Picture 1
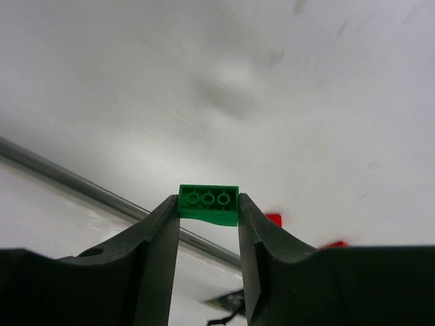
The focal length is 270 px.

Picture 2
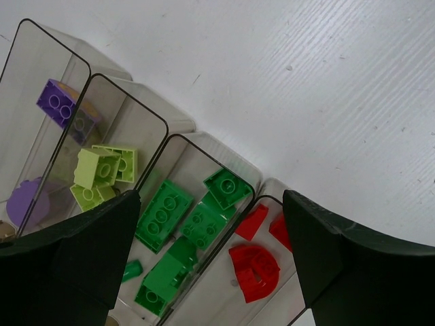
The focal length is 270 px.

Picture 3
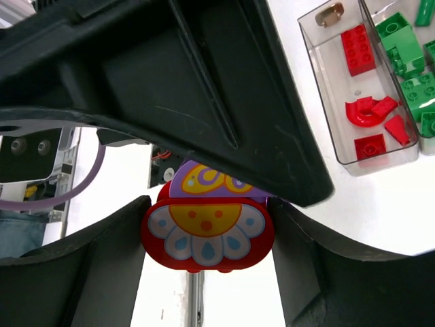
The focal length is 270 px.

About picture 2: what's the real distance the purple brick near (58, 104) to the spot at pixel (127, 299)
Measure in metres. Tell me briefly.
~0.226 m

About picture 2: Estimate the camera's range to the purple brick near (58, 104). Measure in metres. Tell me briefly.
0.261 m from the camera.

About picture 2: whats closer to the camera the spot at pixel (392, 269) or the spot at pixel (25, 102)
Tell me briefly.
The closer one is the spot at pixel (392, 269).

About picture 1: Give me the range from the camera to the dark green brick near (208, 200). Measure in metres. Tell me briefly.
Somewhere near 0.143 m.

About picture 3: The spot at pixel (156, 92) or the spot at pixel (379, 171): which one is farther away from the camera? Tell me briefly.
The spot at pixel (379, 171), by depth.

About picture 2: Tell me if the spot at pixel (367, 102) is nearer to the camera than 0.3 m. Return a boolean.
true

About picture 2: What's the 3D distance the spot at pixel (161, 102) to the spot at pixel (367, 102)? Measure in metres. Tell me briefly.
Around 0.170 m.

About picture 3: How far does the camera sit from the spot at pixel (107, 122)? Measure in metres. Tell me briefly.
0.085 m, roughly.

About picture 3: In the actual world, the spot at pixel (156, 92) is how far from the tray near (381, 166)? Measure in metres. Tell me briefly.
~0.301 m

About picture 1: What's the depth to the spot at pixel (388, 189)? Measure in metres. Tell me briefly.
About 0.220 m.

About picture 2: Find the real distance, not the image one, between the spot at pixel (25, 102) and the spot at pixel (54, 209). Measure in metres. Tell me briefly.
It comes to 0.126 m.

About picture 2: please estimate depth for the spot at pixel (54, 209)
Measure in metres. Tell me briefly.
0.279 m.

